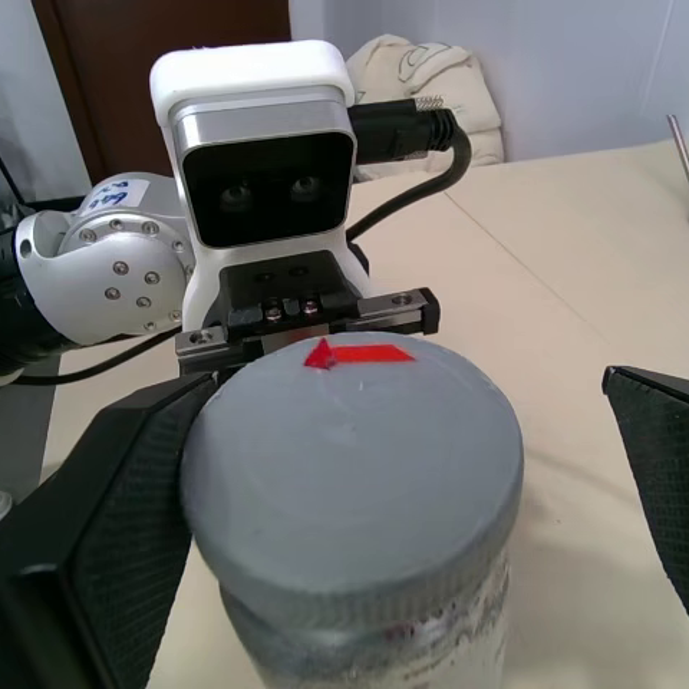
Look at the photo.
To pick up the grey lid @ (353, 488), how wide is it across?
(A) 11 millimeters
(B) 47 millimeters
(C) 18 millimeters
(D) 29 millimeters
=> (B)
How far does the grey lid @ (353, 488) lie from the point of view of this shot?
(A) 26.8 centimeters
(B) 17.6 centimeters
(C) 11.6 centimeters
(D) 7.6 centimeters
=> (D)
